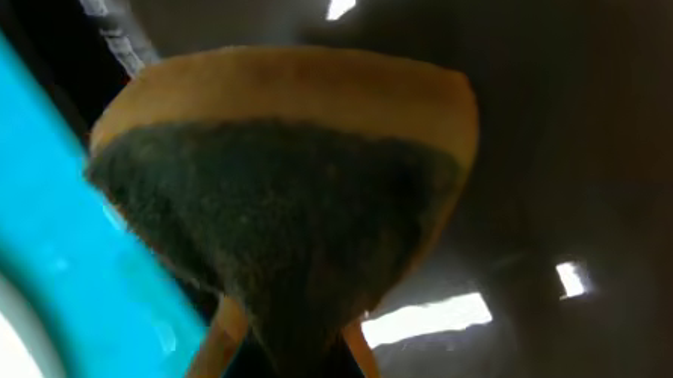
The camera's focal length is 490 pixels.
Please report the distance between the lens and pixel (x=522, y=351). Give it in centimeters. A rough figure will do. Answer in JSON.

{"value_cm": 19}

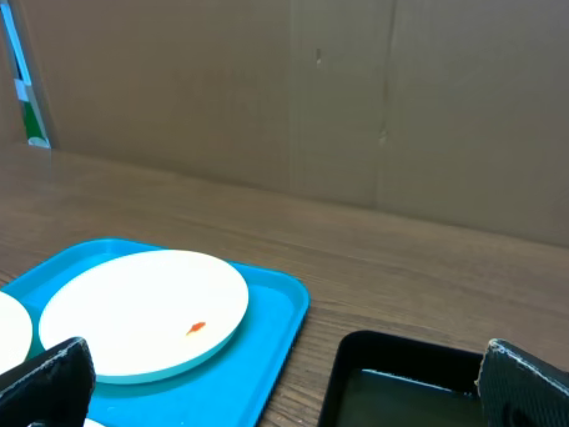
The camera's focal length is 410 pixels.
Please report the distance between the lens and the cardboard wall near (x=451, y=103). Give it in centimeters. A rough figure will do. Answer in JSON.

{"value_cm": 54}

